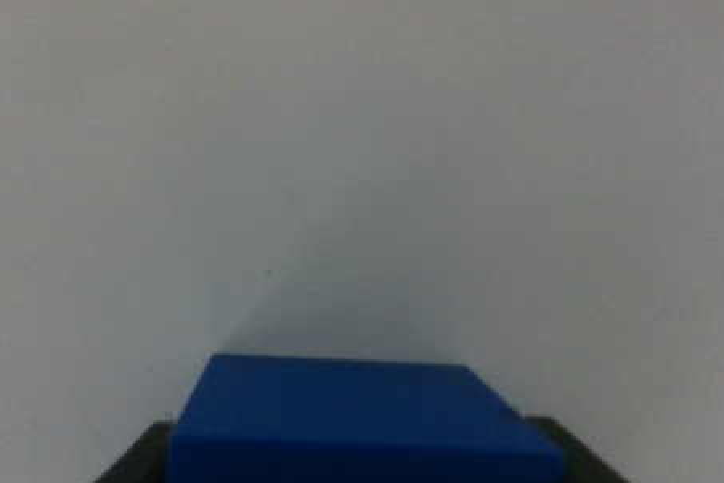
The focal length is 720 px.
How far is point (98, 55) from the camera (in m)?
0.136
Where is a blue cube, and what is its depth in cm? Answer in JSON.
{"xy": [358, 467], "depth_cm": 9.7}
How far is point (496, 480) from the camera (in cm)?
9.8
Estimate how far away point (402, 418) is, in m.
0.108
